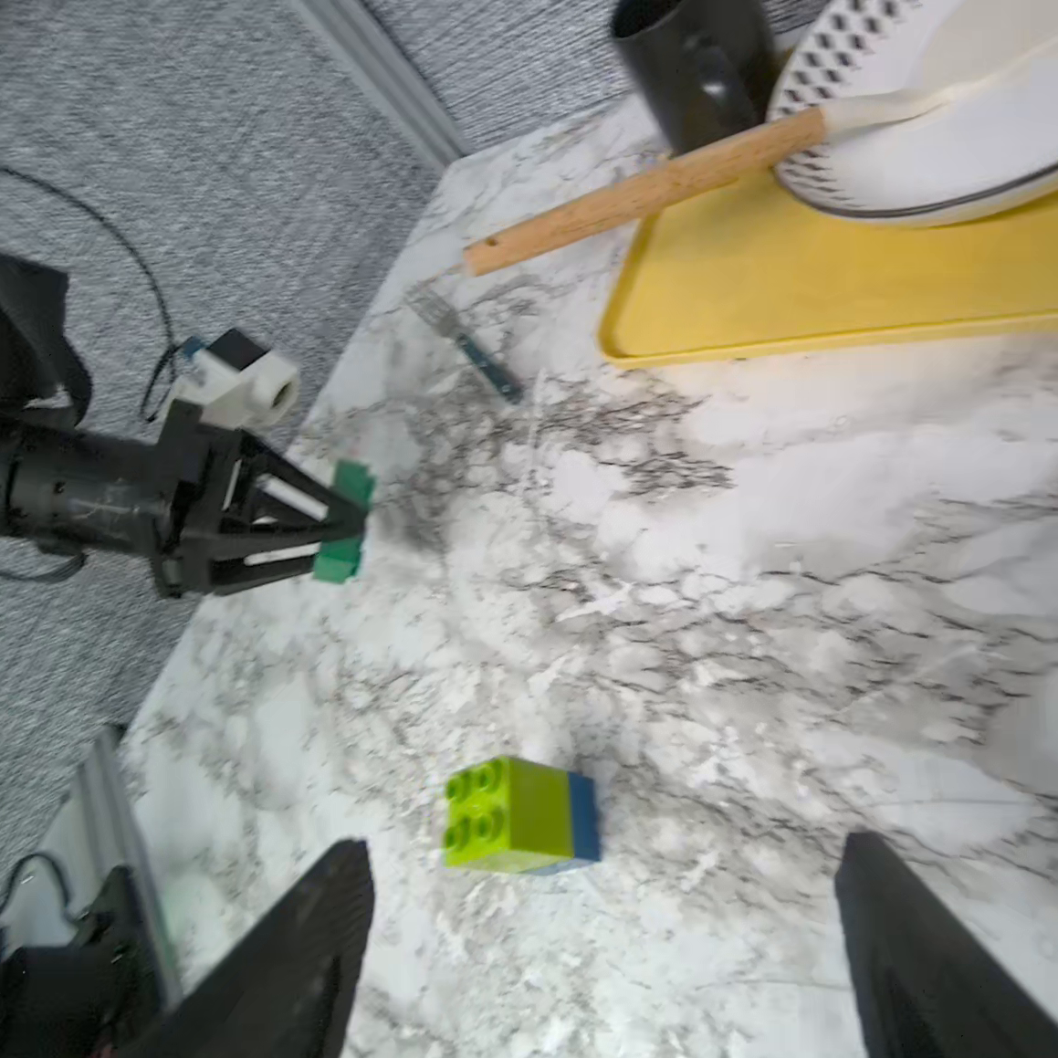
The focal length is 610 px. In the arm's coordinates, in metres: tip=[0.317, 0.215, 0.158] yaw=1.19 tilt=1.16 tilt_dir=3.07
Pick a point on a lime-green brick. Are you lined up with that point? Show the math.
Lime-green brick: pixel (508, 827)
Spot straight below the gripper: (871, 935)
Offset right in the image ≈ -0.105 m
Offset up in the image ≈ 0.031 m
Image right, in the arm's axes = (cos(yaw), sin(yaw)) = (cos(1.19), sin(1.19)) = (0.372, 0.928)
Image up, in the arm's axes = (-sin(yaw), cos(yaw)) = (-0.928, 0.372)
Move = offset right × image right + offset up × image up = -0.105 × (0.372, 0.928) + 0.031 × (-0.928, 0.372) = (-0.068, -0.086) m
Target = tip + move = (0.317, 0.215) + (-0.068, -0.086) = (0.249, 0.129) m
Length of the move = √((-0.068)² + (-0.086)²) = 0.110 m
Lined up (within 0.02 m)? 0.110 ≥ 0.02, so no
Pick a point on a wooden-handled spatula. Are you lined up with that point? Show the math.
Wooden-handled spatula: pixel (965, 62)
Spot straight below the gripper: (871, 935)
Offset right in the image ≈ 0.132 m
Offset up in the image ≈ 0.333 m
Image right, in the arm's axes = (cos(yaw), sin(yaw)) = (cos(1.19), sin(1.19)) = (0.372, 0.928)
Image up, in the arm's axes = (-sin(yaw), cos(yaw)) = (-0.928, 0.372)
Move = offset right × image right + offset up × image up = 0.132 × (0.372, 0.928) + 0.333 × (-0.928, 0.372) = (-0.260, 0.246) m
Target = tip + move = (0.317, 0.215) + (-0.260, 0.246) = (0.057, 0.461) m
Length of the move = √((-0.260)² + 0.246²) = 0.358 m
Lined up (within 0.02 m)? 0.358 ≥ 0.02, so no
